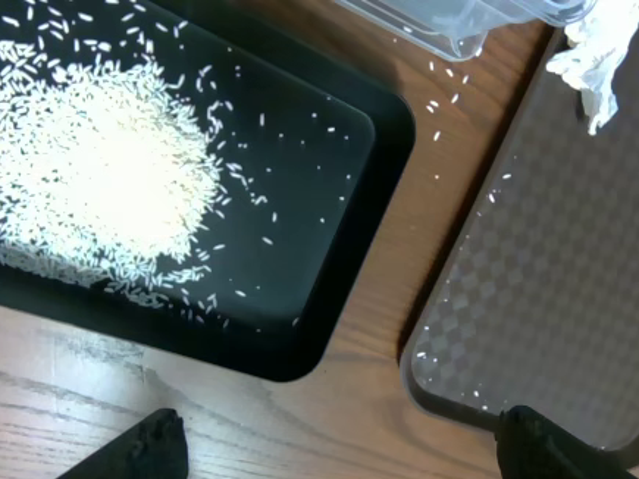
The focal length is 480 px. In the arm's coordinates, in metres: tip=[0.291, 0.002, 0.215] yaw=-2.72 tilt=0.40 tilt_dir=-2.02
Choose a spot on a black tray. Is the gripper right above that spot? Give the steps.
Black tray: pixel (329, 182)
Where the gripper would land: (230, 250)
Gap right in the image ≈ 0.065 m
Gap up in the image ≈ 0.041 m
Image right, in the arm's axes = (cos(yaw), sin(yaw)) = (cos(-2.72), sin(-2.72)) = (-0.912, -0.409)
Image up, in the arm's axes = (-sin(yaw), cos(yaw)) = (0.409, -0.912)
Move = gap right × image right + gap up × image up = 0.065 × (-0.912, -0.409) + 0.041 × (0.409, -0.912) = (-0.043, -0.064) m
Goal = tip + move = (0.291, 0.002) + (-0.043, -0.064) = (0.248, -0.062) m
Distance to move = √((-0.043)² + (-0.064)²) = 0.077 m
Lined up (within 0.02 m)? 0.077 ≥ 0.02, so no
